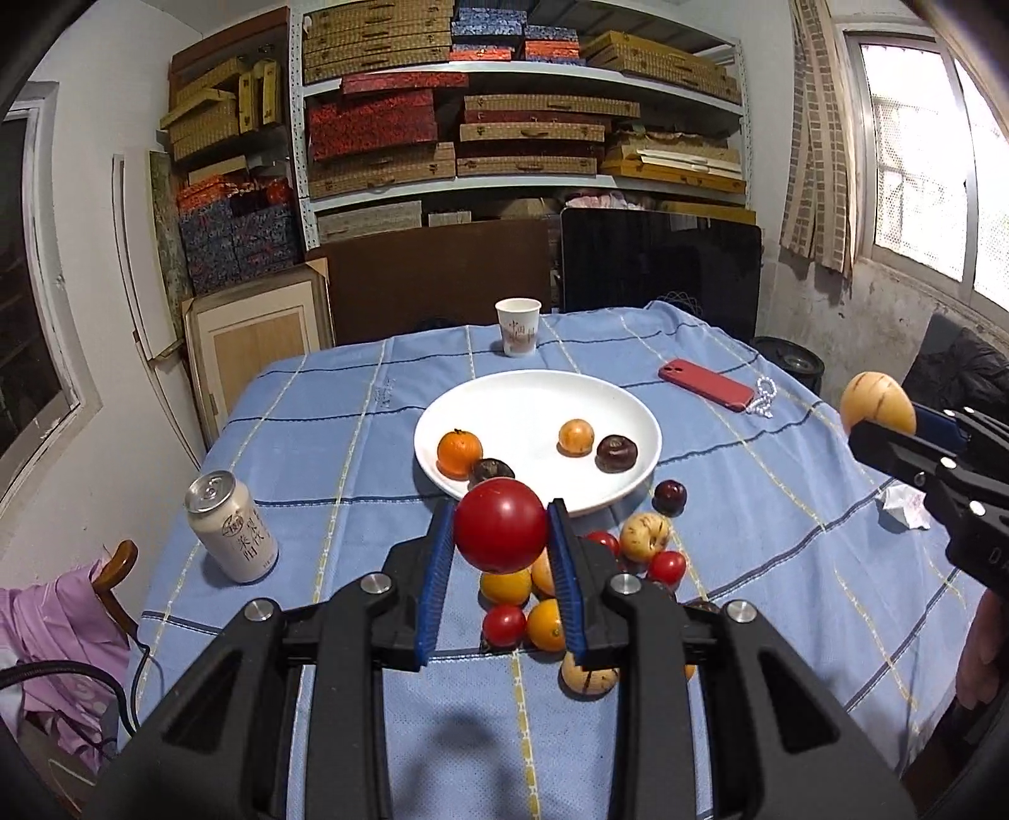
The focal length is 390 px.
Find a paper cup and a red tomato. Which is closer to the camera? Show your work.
Paper cup: pixel (518, 327), depth ≈ 59.0 cm
Red tomato: pixel (501, 526), depth ≈ 10.8 cm
Compare the depths: 10.8 < 59.0
Answer: red tomato
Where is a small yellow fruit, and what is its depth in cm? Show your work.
Location: (575, 436)
Opposite edges: (575, 419), (575, 457)
Apparent size = 457 − 419 = 38 px
Actual size ≈ 4.0 cm
Distance = focal length × actual size ÷ apparent size = 390 × 4.0 ÷ 38 = 41.1 cm
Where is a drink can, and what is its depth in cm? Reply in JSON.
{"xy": [231, 537], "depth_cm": 24.6}
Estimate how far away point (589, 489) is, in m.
0.355
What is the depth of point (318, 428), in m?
0.473
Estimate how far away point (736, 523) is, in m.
0.307
